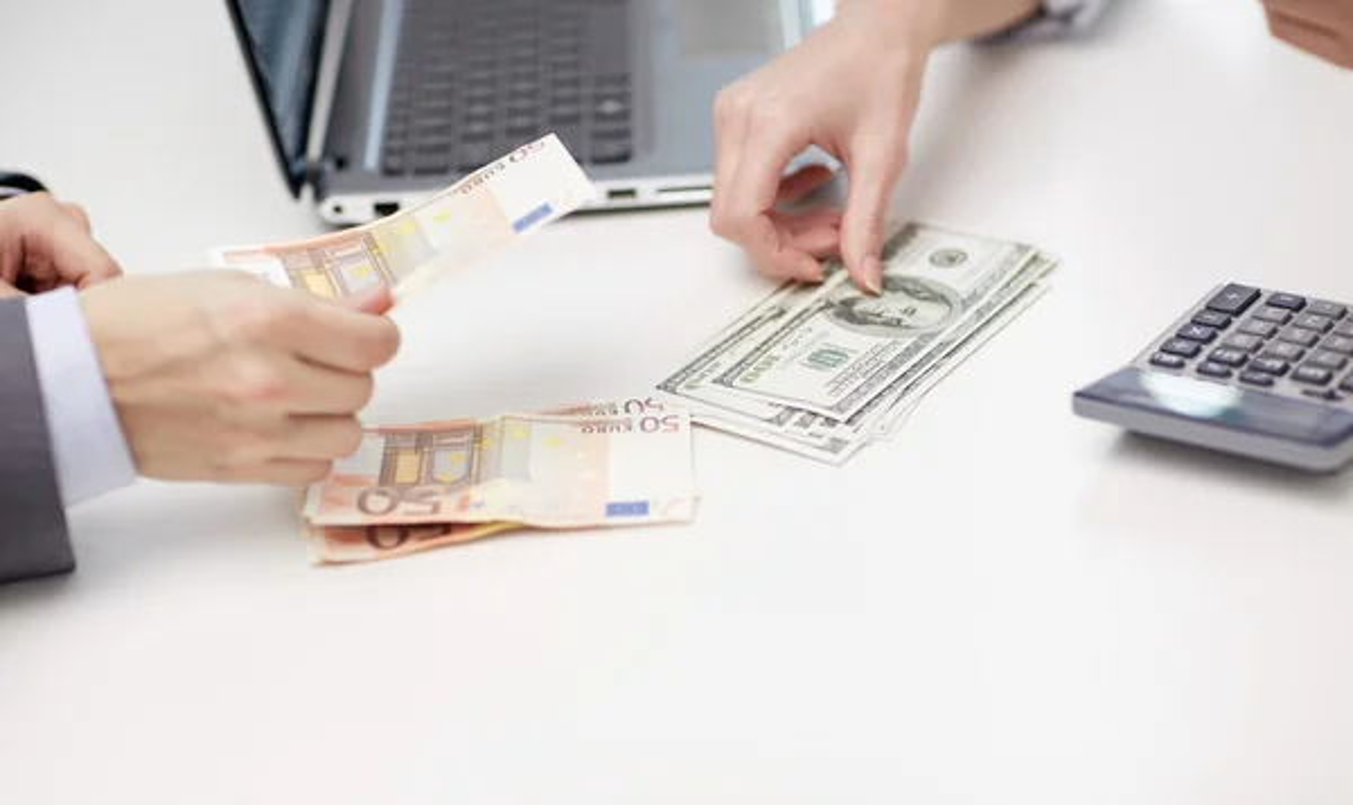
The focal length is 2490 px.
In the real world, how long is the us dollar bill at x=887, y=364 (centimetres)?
Roughly 14.5 cm.
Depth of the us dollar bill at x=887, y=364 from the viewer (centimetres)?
Approximately 90.7 cm.
